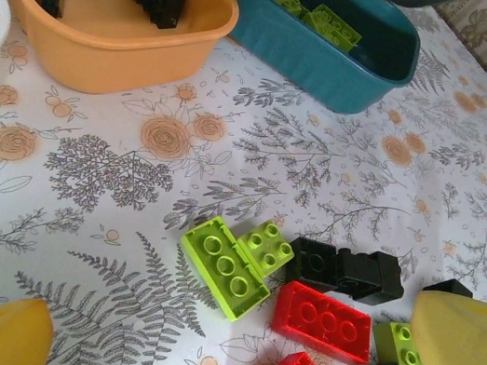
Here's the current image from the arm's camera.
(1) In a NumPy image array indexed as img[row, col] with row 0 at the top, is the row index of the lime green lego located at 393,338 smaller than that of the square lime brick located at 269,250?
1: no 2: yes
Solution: 1
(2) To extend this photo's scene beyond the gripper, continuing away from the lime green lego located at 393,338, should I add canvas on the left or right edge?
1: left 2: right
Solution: 1
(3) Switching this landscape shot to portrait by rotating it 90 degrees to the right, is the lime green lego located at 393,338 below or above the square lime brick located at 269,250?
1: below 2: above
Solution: 1
